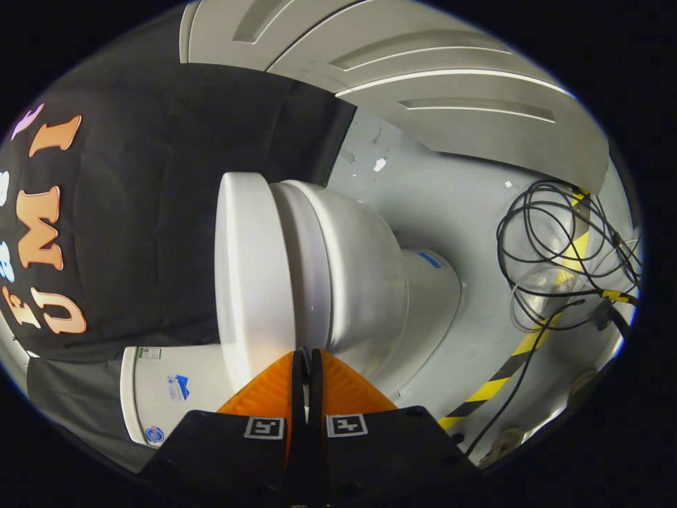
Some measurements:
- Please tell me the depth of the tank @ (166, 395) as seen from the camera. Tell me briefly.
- Approximately 11.1 inches.
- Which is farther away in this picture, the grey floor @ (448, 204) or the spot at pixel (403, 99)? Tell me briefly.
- Probably the grey floor @ (448, 204).
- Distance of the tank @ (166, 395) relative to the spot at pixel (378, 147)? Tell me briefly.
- Around 43.3 inches.
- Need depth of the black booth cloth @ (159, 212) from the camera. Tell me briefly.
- Roughly 30.1 inches from the viewpoint.
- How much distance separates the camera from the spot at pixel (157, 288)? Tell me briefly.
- 35.0 inches from the camera.
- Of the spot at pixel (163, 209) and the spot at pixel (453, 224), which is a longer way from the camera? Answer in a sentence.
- The spot at pixel (163, 209) lies farther out.
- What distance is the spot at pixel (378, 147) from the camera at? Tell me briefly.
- Close to 30.6 inches.
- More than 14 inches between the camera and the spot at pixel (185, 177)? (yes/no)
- Yes.
